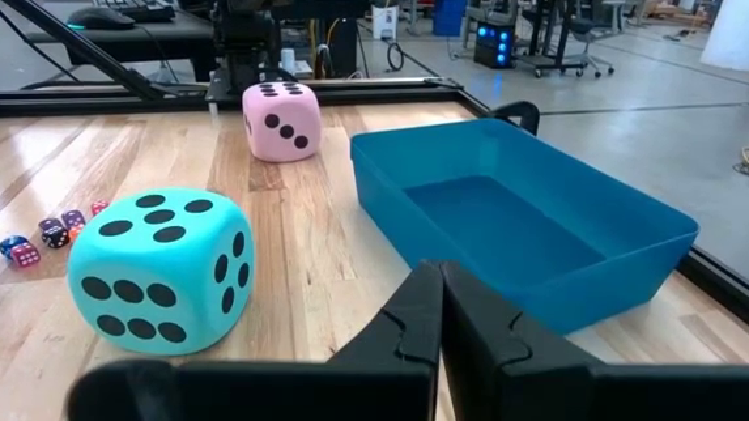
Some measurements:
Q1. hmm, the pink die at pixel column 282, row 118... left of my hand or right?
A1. left

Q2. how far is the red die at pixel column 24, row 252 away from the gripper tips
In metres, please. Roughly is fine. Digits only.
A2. 0.37

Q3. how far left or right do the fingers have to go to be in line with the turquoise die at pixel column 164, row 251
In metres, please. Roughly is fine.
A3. 0.14 left

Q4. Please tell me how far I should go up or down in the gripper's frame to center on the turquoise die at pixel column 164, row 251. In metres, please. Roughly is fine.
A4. 0.05 down

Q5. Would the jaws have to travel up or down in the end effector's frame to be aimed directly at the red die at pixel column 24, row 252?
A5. down

